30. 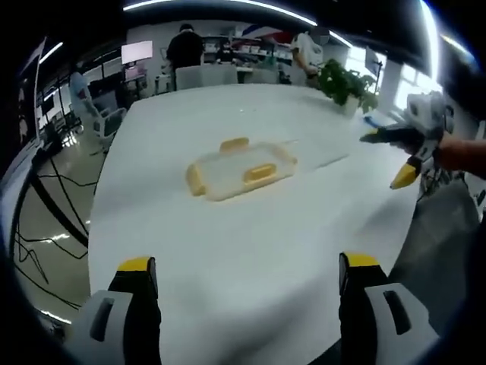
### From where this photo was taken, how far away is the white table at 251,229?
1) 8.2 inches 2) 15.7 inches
1) 8.2 inches

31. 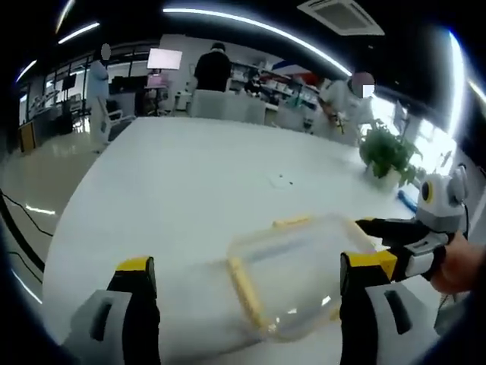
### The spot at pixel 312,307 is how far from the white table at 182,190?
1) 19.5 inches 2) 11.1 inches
2) 11.1 inches

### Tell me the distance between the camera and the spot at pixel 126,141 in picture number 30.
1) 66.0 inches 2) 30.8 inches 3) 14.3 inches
3) 14.3 inches

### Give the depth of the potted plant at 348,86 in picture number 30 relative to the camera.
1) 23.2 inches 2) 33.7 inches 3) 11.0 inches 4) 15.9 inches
1) 23.2 inches

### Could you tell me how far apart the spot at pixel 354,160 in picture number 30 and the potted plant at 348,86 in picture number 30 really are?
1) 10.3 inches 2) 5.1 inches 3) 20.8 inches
3) 20.8 inches

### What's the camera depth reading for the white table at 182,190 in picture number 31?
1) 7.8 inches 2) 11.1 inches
2) 11.1 inches

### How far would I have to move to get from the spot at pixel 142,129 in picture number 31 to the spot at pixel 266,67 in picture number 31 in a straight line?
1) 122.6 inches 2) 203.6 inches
2) 203.6 inches

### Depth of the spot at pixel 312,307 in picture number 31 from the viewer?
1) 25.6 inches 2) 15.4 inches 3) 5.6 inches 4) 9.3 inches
3) 5.6 inches

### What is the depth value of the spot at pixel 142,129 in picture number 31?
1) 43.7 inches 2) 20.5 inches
2) 20.5 inches

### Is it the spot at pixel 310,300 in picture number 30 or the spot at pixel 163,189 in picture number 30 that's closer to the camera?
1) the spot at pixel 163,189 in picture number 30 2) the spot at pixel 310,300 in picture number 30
2) the spot at pixel 310,300 in picture number 30

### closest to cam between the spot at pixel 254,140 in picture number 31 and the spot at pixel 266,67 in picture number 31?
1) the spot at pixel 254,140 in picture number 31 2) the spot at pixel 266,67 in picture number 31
1) the spot at pixel 254,140 in picture number 31

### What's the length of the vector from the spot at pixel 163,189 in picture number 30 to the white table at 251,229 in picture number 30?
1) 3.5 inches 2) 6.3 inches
2) 6.3 inches

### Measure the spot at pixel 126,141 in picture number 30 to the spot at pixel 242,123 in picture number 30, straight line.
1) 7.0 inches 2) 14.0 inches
2) 14.0 inches

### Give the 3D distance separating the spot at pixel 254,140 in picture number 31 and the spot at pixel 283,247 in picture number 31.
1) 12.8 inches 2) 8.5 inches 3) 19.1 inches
3) 19.1 inches

